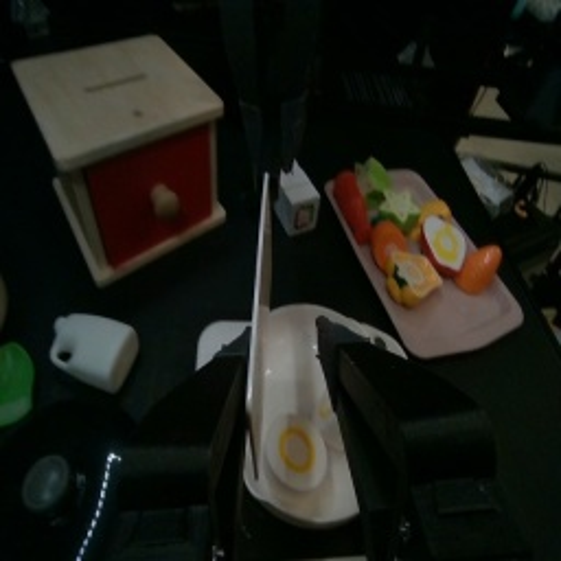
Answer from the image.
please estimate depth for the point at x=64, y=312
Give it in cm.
Its depth is about 35.3cm.
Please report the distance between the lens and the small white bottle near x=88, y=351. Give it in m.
Maybe 0.300m.
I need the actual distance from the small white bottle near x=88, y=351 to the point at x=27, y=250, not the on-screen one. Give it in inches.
Looks like 6.7in.
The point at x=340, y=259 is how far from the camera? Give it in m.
0.428m, roughly.
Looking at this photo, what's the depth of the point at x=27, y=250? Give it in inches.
It's about 15.4in away.
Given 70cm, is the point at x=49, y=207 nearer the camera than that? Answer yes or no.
yes
